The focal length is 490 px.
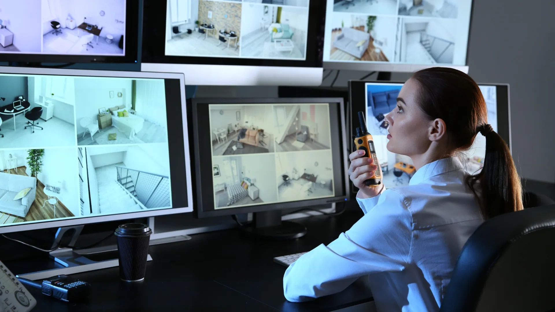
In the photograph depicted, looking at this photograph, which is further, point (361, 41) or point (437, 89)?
point (361, 41)

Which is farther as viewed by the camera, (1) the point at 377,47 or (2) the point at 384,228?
(1) the point at 377,47

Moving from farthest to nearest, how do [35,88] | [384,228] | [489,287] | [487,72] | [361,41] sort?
[487,72], [361,41], [35,88], [384,228], [489,287]

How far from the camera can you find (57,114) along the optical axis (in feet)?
3.68

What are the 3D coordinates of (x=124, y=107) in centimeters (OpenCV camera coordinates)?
(-38, -12, 122)

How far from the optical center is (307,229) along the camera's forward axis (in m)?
1.55

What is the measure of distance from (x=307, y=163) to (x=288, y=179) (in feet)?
0.29

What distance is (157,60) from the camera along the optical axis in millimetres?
1462

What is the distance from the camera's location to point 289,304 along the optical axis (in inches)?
37.7

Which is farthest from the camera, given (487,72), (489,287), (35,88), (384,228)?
(487,72)

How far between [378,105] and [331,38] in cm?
31

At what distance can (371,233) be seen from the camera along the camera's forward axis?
87 cm

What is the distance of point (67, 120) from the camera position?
113 centimetres

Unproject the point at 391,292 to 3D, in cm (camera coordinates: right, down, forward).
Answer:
(22, 27, 96)

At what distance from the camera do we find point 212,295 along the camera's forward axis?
3.27 feet

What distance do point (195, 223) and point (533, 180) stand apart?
1.57m

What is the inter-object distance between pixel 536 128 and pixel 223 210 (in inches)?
84.7

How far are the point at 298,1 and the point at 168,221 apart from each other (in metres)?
0.84

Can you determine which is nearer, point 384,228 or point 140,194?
point 384,228

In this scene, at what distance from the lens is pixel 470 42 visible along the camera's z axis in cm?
239

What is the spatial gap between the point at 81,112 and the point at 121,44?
31 centimetres

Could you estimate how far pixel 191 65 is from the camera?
152 centimetres

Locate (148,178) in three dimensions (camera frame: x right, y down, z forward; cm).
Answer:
(-33, 6, 124)
